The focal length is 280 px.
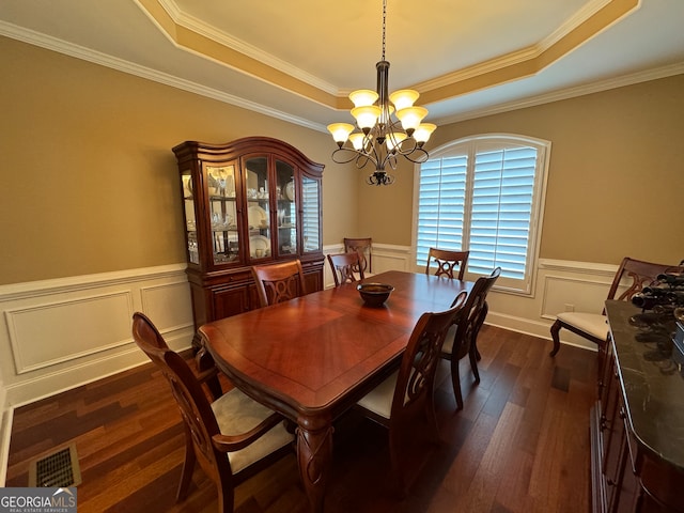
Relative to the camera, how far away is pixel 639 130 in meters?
2.41

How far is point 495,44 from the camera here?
7.56 ft

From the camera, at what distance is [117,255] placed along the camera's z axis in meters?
2.31

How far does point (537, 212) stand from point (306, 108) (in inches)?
108

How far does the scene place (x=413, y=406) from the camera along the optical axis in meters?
1.40

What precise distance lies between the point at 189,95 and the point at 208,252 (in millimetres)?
1471

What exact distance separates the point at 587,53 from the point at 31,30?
3830 millimetres

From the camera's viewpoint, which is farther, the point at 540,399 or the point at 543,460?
the point at 540,399

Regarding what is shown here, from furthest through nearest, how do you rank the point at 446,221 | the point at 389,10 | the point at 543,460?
the point at 446,221, the point at 389,10, the point at 543,460

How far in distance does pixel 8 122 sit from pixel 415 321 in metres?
2.88

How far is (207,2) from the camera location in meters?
1.86

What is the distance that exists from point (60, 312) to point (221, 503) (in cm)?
202

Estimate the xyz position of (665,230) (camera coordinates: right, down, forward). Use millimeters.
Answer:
(2751, -223, 2381)

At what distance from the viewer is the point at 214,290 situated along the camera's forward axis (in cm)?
248

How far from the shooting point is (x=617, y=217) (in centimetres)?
257

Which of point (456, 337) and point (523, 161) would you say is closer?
point (456, 337)

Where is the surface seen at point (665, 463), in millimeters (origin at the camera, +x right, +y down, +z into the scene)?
(710, 454, 615)

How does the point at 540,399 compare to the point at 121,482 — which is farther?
the point at 540,399

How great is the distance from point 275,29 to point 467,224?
2.75 m

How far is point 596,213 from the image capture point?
2.66 m

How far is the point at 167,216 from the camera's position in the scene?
2.54 m

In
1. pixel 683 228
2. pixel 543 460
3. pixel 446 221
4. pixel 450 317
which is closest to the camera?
pixel 450 317

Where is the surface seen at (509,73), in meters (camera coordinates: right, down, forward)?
(1.51, -1.65, 2.52)
